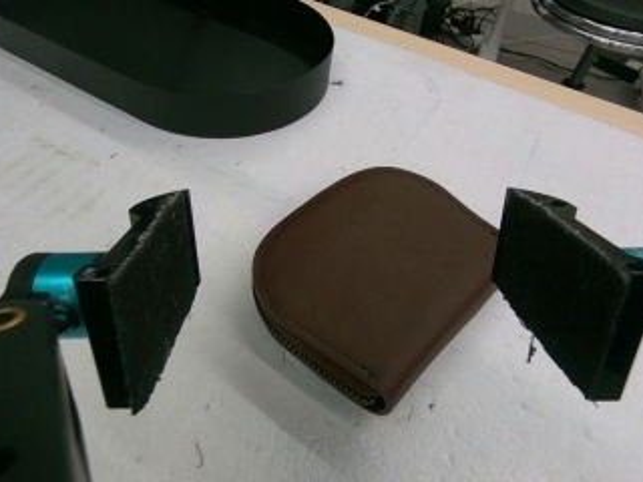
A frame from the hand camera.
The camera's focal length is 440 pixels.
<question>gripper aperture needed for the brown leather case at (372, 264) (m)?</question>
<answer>It measures about 0.083 m.</answer>
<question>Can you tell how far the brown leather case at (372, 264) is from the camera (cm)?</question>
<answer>Close to 17.9 cm.</answer>
